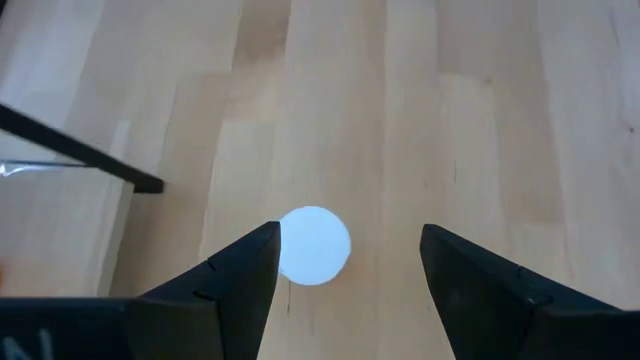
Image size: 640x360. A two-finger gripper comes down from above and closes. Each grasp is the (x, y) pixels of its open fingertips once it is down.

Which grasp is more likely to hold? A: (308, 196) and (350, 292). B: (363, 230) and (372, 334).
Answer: A

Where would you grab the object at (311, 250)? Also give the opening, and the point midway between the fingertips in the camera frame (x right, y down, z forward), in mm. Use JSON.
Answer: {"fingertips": [[271, 271], [360, 230]], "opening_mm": 64, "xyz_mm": [-4, 44, 213]}

